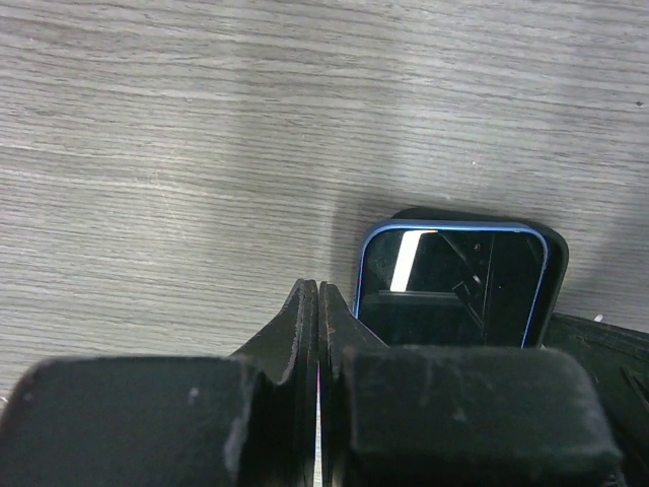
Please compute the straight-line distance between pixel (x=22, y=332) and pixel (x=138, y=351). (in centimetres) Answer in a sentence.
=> It comes to 5.2 centimetres.
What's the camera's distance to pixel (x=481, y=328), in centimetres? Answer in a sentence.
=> I'd estimate 16.1 centimetres.
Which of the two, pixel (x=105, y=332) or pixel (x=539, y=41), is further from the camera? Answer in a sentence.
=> My answer is pixel (x=105, y=332).
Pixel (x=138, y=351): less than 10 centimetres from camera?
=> no
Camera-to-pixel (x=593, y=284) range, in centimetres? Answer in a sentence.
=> It's about 17.3 centimetres away.
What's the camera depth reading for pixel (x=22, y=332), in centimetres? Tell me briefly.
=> Depth: 17.8 centimetres.
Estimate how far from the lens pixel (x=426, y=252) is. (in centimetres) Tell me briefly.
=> Approximately 14.7 centimetres.
